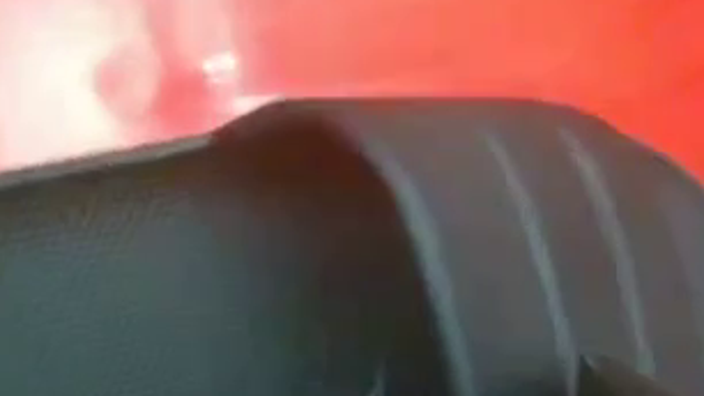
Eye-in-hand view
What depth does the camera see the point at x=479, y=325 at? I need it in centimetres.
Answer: Close to 10.8 cm.
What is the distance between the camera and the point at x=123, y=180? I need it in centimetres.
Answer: The depth is 13.7 cm.
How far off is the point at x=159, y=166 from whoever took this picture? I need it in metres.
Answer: Looks like 0.138 m.
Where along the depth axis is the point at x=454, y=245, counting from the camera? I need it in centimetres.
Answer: Around 11.2 cm.
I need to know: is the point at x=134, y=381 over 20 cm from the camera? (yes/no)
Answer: no
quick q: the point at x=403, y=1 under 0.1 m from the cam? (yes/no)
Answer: no
